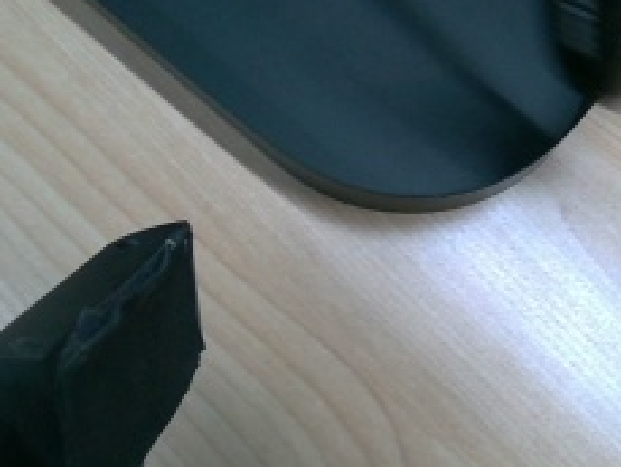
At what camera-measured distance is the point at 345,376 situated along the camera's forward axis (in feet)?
0.690

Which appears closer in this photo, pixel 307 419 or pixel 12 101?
pixel 307 419

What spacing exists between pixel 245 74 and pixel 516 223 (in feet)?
0.392

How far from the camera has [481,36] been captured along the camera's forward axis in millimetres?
226

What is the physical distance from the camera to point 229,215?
0.739 ft

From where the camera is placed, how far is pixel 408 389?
0.207 meters

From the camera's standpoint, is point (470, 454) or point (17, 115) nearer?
point (470, 454)

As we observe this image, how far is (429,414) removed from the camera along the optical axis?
205mm

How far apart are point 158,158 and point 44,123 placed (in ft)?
0.151

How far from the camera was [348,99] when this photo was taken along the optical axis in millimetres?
228

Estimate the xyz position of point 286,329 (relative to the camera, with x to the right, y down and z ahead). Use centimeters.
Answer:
(-0.8, 3.4, 21.5)

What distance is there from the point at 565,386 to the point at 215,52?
183mm

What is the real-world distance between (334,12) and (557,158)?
0.106 m

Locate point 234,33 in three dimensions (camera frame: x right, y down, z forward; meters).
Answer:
(-0.029, -0.079, 0.238)

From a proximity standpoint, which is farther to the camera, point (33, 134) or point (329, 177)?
point (33, 134)

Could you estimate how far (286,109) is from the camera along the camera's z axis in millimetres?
230

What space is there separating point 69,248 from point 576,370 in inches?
7.43

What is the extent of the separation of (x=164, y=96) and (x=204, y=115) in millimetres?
18

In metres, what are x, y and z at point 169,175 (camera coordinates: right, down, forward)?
(-0.052, -0.022, 0.230)

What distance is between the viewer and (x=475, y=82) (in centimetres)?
22.3

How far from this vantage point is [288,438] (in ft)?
0.685
